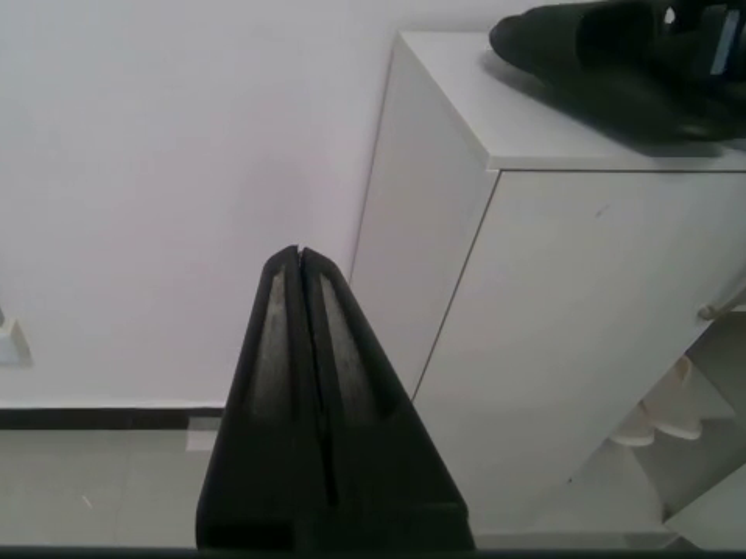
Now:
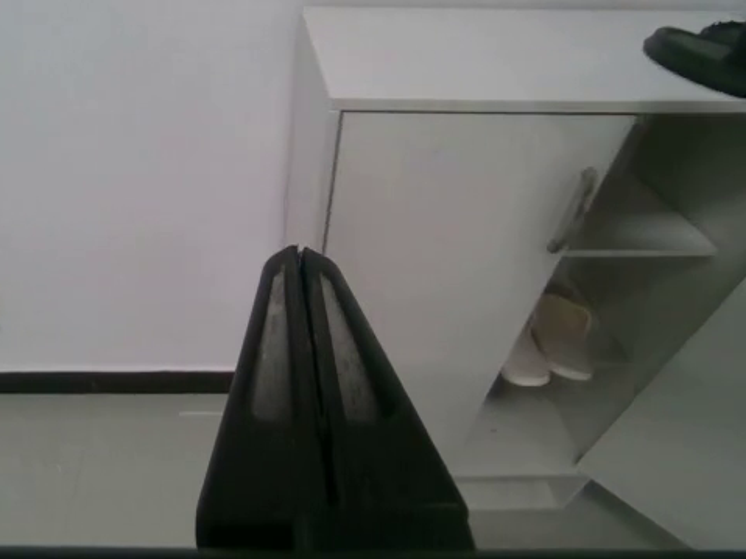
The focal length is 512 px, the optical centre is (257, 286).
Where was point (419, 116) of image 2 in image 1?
[592, 175]
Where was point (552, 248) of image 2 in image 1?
[706, 314]
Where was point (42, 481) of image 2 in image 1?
[80, 529]
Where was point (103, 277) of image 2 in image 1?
[150, 314]
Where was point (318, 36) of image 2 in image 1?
[434, 68]
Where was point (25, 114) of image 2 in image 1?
[77, 144]
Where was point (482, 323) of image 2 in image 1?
[602, 388]
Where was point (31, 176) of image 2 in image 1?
[79, 210]
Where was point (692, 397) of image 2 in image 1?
out of view
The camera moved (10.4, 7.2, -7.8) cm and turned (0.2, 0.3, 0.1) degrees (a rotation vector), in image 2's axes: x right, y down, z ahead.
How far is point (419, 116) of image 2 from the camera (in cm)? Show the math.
In image 1: (592, 175)
Lens distortion: small
Without the rotation = (592, 175) rotated by (-0.2, -0.3, -0.1) degrees = (588, 177)
Parallax in x = 588 − 419 = 169 px
Pixels from centre = 588 − 257 = 331 px
Depth = (focal length × move right − pixels from centre × move ahead) ÷ parallax = (512 × 10.4 − 331 × (-7.8)) ÷ 169 = (5324.8 − (-2581.8)) ÷ 169 = 7906.6 ÷ 169 = 46.8 cm
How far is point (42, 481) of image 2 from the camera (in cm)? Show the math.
In image 1: (80, 529)
Lens distortion: small
Without the rotation = (80, 529) rotated by (-0.2, -0.3, -0.1) degrees = (77, 532)
Parallax in y = 532 − 481 = 51 px
Pixels from centre = 532 − 286 = 246 px
Depth = (focal length × move down − pixels from centre × move ahead) ÷ parallax = (512 × 7.2 − 246 × (-7.8)) ÷ 51 = (3686.4 − (-1918.8)) ÷ 51 = 5605.2 ÷ 51 = 109.9 cm
